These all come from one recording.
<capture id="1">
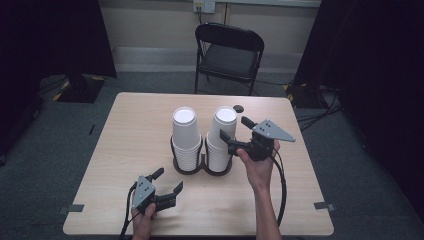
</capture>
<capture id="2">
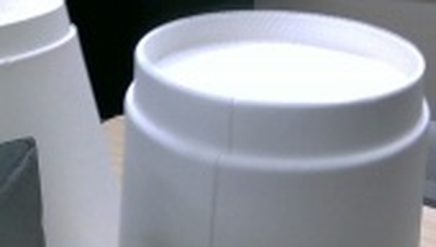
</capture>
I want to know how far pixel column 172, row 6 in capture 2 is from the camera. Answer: 127.1 cm
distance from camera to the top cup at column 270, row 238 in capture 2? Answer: 10.1 cm
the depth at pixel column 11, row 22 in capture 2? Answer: 16.2 cm
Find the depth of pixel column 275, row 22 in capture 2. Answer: 13.1 cm
